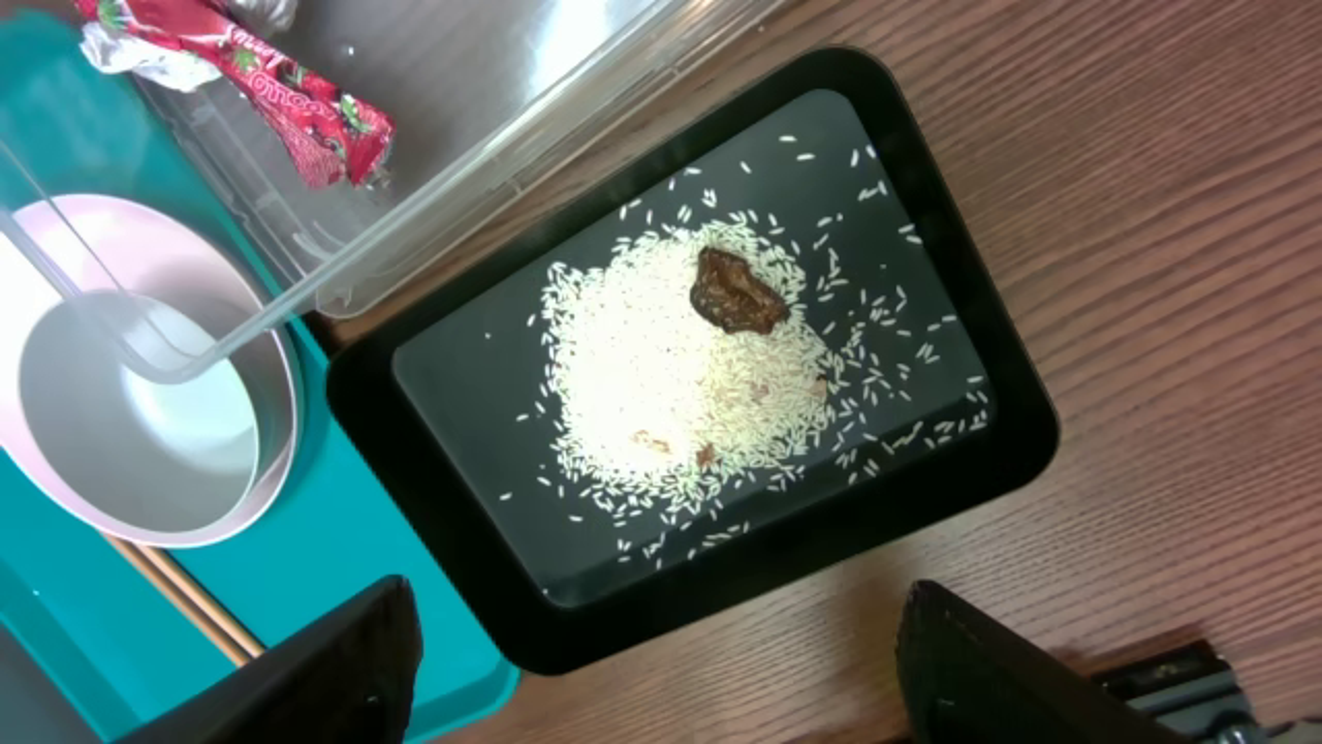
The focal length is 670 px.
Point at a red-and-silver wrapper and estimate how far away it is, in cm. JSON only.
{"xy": [337, 133], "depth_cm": 25.6}
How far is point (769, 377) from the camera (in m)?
0.304
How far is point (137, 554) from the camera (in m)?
0.391
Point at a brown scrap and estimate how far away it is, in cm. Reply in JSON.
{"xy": [736, 302], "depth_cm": 27.0}
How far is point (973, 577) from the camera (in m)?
0.322
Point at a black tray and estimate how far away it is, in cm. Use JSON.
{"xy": [434, 383], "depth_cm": 33.6}
